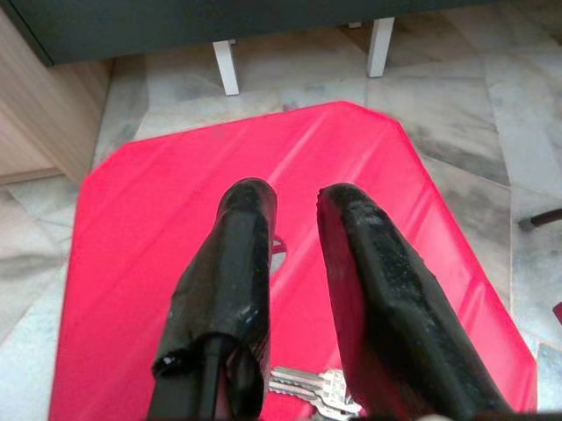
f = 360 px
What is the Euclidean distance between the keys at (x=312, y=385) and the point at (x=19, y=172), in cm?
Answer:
87 centimeters
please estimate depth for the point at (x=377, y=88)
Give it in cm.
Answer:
That's 97 centimeters.
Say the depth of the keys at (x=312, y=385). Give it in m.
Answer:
0.18 meters or so.
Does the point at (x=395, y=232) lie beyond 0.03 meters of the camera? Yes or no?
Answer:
Yes
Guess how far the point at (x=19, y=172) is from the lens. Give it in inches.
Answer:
Looks like 31 inches.
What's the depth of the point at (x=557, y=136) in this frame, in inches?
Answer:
Approximately 33 inches.
